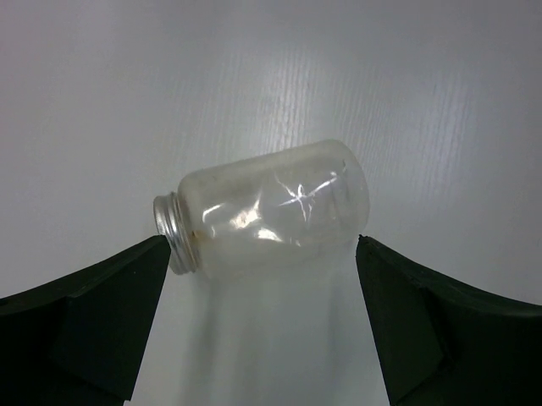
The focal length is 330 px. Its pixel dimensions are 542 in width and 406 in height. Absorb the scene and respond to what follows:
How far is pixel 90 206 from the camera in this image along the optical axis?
0.892ft

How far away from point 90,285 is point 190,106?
20.9 cm

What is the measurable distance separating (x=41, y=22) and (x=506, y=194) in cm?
40.7

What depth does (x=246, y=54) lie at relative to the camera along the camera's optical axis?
270 mm

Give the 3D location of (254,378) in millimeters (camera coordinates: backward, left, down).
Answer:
(-262, 16, 140)

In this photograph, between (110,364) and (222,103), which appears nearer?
(110,364)

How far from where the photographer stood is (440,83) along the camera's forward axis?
26.3 cm

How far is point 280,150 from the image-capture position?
267 millimetres

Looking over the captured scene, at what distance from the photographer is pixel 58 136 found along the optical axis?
275 mm

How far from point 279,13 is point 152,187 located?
0.176 metres

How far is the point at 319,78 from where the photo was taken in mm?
267

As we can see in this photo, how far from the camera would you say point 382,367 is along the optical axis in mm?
116

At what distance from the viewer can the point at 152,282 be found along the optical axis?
13.2cm

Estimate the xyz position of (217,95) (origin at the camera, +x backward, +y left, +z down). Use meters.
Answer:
(-0.270, 0.047, -0.088)

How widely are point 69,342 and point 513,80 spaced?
0.328 m

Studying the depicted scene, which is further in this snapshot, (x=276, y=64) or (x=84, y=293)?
(x=276, y=64)

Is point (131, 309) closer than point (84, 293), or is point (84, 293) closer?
point (84, 293)
